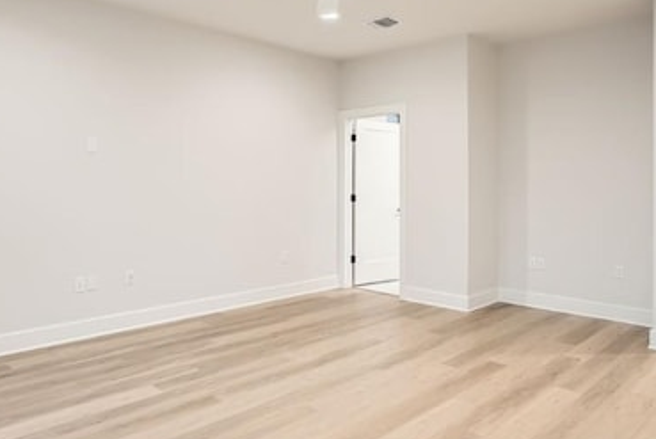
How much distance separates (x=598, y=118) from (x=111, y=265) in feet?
15.2

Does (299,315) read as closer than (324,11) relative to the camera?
No

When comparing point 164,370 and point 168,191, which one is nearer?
point 164,370

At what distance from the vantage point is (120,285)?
15.4 feet

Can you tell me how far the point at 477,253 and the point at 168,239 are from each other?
3.04m

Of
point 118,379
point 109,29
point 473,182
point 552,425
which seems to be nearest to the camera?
point 552,425

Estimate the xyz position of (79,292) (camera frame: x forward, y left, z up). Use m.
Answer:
(4.45, 2.03, -0.58)

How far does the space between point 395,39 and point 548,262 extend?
278 centimetres

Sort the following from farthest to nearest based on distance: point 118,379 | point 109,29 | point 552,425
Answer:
point 109,29 > point 118,379 > point 552,425

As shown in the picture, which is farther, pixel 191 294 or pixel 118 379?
pixel 191 294

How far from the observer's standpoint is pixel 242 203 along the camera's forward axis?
5535mm

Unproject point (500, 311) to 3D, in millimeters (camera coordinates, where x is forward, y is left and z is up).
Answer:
(5242, -1713, -904)

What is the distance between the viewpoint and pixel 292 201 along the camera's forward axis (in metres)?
6.01

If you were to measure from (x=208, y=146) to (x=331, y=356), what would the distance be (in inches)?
96.6

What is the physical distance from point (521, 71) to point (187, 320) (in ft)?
13.7

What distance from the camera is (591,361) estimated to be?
3.79 meters

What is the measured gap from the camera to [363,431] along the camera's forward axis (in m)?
2.80

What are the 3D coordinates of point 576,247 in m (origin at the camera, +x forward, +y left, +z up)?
(5.13, -2.45, -0.27)

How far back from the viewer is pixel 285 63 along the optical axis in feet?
19.2

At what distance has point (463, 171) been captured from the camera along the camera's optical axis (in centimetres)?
525

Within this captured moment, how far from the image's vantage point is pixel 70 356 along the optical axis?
159 inches

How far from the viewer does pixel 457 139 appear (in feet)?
17.3

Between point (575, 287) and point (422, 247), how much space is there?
155cm
